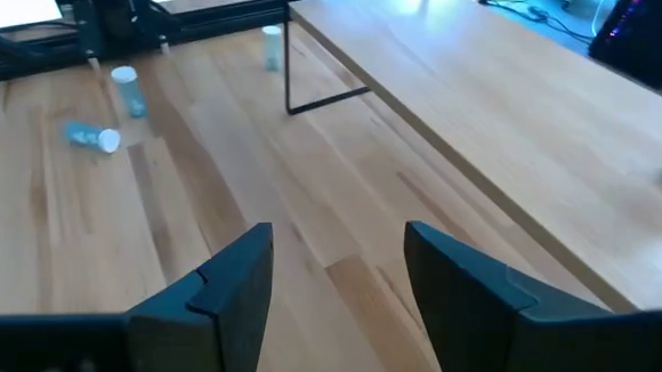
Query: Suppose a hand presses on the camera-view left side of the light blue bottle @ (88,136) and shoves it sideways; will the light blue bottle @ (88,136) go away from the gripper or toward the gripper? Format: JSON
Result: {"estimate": "toward the gripper"}
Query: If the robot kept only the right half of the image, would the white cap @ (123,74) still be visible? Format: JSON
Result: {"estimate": "no"}
